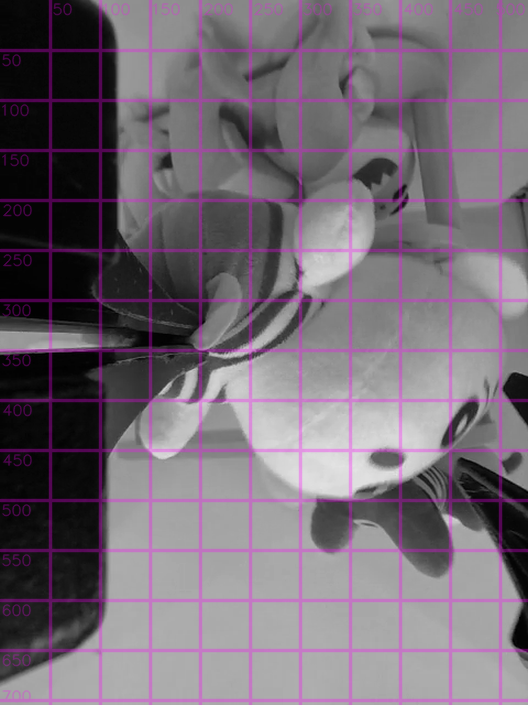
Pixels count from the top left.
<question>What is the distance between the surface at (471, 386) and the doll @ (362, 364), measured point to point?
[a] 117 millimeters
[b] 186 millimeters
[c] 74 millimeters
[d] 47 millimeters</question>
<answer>[d] 47 millimeters</answer>
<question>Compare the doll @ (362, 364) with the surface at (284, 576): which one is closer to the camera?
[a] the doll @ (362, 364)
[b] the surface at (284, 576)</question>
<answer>[a] the doll @ (362, 364)</answer>
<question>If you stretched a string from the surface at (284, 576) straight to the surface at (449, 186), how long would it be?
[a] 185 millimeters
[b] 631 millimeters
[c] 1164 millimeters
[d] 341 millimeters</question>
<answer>[b] 631 millimeters</answer>
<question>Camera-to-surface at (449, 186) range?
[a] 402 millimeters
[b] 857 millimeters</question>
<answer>[a] 402 millimeters</answer>
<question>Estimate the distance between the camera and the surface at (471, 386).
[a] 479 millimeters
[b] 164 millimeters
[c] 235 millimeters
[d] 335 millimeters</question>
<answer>[b] 164 millimeters</answer>
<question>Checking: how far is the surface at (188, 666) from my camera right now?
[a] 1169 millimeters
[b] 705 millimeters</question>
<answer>[b] 705 millimeters</answer>
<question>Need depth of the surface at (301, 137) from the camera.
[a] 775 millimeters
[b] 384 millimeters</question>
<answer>[b] 384 millimeters</answer>
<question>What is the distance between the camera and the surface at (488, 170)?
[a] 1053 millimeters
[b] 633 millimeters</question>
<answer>[b] 633 millimeters</answer>
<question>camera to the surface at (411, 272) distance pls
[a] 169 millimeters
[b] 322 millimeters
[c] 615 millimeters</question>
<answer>[a] 169 millimeters</answer>
